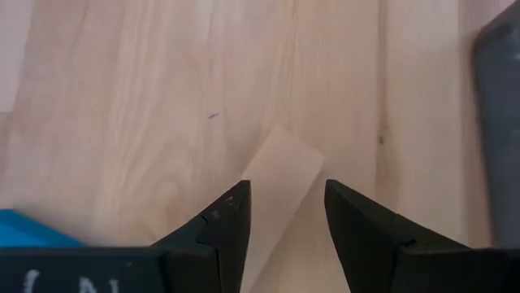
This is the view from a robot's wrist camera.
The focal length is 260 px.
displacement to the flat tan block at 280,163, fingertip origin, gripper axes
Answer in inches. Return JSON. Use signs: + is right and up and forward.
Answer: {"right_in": 0, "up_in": 0, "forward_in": 1}
